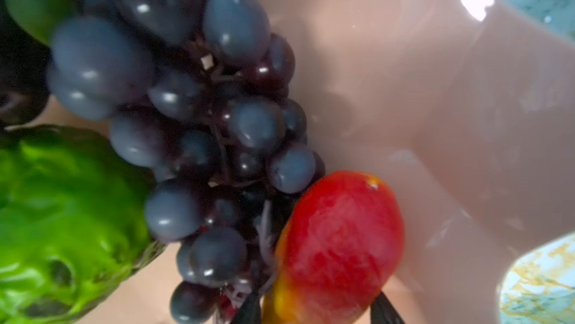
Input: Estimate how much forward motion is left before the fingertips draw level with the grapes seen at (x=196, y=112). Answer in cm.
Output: 1.0 cm.
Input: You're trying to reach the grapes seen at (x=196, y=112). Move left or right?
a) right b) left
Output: b
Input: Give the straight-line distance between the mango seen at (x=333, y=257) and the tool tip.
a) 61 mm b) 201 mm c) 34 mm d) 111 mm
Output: c
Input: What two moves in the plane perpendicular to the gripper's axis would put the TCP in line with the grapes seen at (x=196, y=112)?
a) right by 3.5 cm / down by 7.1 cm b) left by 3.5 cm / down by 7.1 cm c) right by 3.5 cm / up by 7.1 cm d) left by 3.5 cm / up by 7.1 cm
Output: d
